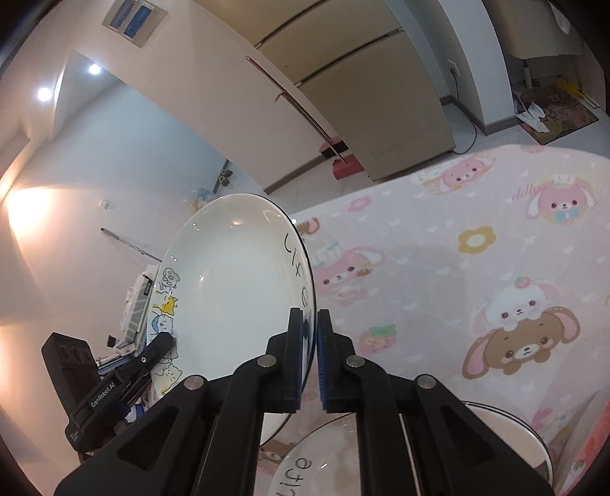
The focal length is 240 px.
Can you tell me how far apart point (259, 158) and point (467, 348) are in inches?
71.04

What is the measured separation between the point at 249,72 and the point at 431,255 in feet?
4.868

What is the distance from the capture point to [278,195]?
6.146 feet

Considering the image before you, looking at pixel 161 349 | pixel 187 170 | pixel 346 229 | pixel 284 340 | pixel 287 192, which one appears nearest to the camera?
pixel 284 340

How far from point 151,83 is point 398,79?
5.129 feet

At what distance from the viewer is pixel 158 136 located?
237.7 centimetres

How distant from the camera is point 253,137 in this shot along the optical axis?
1.509 metres

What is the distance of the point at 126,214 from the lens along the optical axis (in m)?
1.933

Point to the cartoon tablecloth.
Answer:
(477, 267)

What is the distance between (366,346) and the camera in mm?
175

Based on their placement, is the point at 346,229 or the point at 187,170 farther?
the point at 187,170

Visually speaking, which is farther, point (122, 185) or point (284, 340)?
point (122, 185)

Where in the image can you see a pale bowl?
(507, 431)

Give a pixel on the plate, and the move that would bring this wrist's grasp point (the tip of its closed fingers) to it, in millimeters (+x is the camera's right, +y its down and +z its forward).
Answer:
[229, 275], offset (-64, -19, 62)

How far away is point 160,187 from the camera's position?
2.340 m

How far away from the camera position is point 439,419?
4.5 centimetres

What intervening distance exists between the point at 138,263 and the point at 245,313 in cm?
240.6

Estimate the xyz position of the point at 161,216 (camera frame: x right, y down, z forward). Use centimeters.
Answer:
(-161.9, -44.1, 229.0)

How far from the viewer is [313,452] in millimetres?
131

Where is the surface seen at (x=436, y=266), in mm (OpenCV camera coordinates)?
(106, 10, 167)
